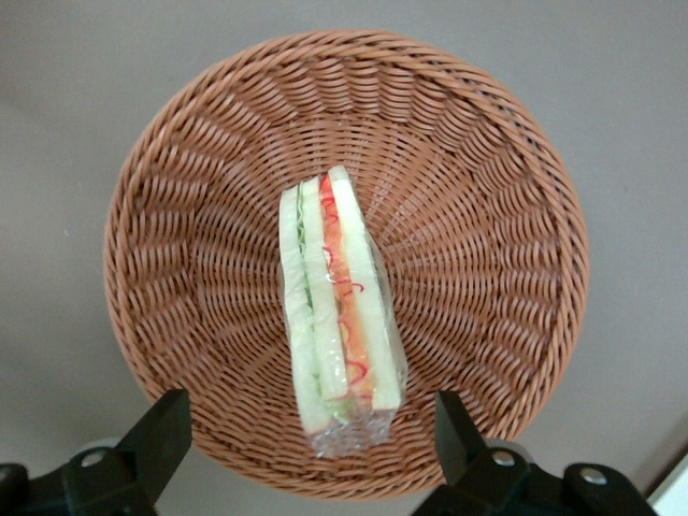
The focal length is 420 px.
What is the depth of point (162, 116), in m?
0.24
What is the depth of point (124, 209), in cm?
24.8
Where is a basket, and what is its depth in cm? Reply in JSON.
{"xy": [469, 201], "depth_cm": 27.8}
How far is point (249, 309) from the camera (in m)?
0.30
